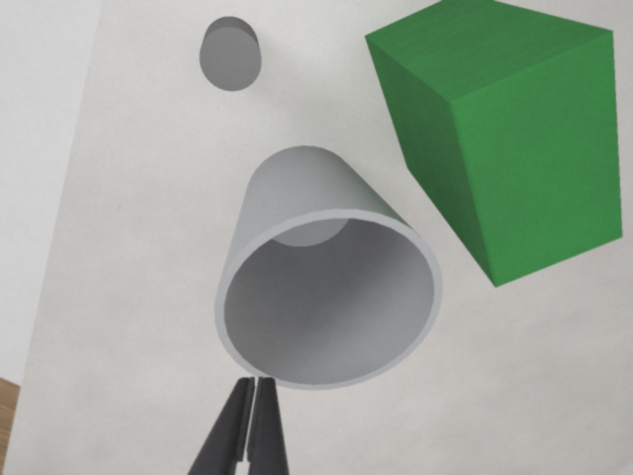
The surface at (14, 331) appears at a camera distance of 244 mm.
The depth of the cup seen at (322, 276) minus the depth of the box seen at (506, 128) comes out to 99 mm.
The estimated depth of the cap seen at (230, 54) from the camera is 165 mm.
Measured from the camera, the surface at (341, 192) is 155 mm away.
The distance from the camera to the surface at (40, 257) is 225 mm.
